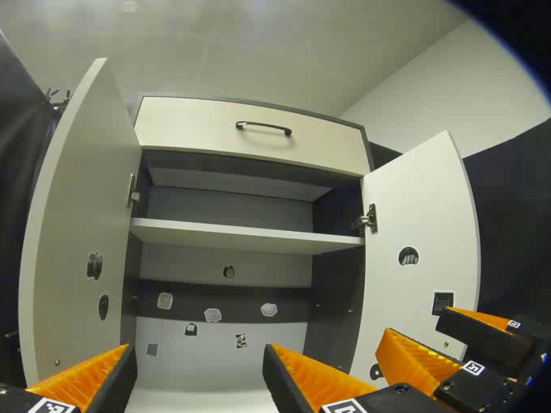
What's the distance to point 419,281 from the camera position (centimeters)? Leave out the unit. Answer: 35.8
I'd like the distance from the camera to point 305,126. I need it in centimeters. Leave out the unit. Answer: 54.9
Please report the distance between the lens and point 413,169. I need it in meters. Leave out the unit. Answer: 0.419
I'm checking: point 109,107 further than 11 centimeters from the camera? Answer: yes
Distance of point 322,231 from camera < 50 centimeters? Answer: no
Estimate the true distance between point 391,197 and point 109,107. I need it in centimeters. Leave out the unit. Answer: 48.7
